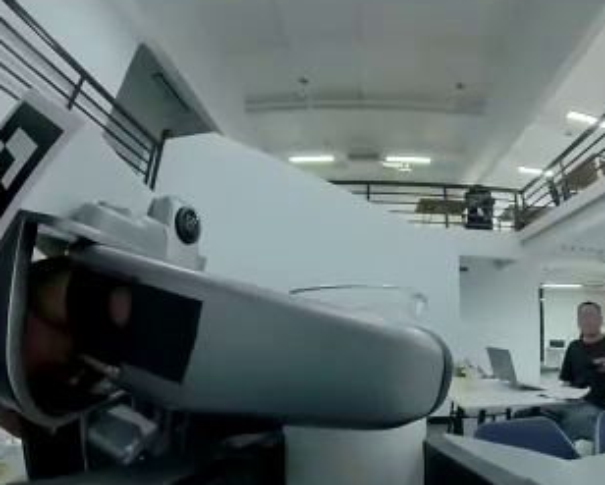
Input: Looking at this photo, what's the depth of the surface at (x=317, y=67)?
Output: ~18.8 feet
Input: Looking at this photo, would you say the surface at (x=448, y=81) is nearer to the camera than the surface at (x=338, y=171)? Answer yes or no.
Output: Yes
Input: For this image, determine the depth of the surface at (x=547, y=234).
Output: ~12.0 feet
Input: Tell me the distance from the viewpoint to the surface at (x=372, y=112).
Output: ~21.5 feet
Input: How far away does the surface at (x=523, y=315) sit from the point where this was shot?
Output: ~16.0 feet
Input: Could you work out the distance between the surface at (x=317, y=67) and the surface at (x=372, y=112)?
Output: ~5.4 feet
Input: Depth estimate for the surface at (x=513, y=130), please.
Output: ~15.9 feet
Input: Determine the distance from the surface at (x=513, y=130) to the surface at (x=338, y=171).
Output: ~15.1 feet
